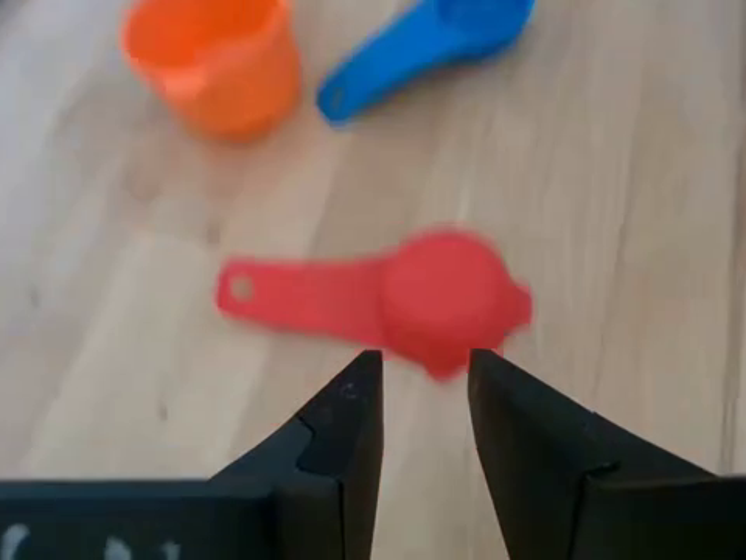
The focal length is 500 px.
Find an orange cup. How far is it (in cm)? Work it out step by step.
Pixel: (204, 80)
Endpoints: (139, 70), (299, 70)
Size in pixels = 299 - 139 = 160 px
Actual size: about 8.0 cm
Depth = focal length * actual size / size in pixels = 500 * 8.0 / 160 = 25.0 cm
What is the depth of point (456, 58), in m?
0.28
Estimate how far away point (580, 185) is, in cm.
24.3
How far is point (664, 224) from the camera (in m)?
0.23
